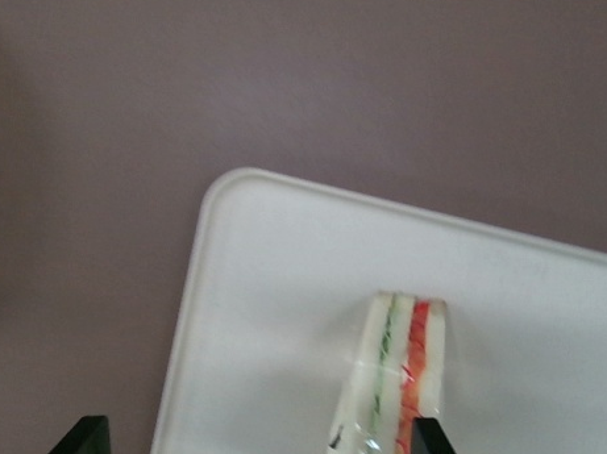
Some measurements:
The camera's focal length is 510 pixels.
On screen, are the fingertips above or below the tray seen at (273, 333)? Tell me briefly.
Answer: The fingertips appear below the tray seen at (273, 333) in the image.
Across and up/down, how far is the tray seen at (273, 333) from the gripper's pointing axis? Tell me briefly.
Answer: Move 7 mm left and 32 mm down.
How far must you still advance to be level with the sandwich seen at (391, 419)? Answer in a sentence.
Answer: The remaining forward travel before the fingers are even with the sandwich seen at (391, 419) is 120 mm.
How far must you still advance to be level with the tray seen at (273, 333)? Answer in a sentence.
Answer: The remaining forward travel before the fingers are even with the tray seen at (273, 333) is 195 mm.
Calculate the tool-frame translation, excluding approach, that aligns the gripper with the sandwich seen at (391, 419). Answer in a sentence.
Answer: It's 64 mm right and 59 mm down in the gripper's frame.
